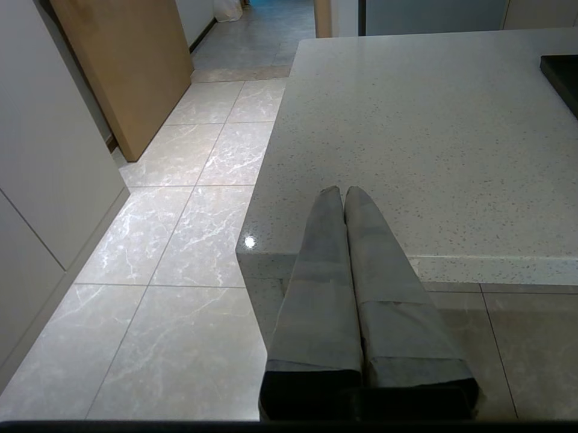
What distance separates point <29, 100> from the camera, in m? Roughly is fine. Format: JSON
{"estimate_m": 1.20}

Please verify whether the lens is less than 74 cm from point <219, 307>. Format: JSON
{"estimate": false}

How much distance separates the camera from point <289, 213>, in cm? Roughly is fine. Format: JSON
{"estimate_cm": 37}

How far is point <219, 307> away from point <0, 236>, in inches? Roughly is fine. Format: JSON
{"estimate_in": 25}

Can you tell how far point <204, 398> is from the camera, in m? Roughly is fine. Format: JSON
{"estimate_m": 0.97}

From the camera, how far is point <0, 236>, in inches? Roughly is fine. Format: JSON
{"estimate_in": 43}

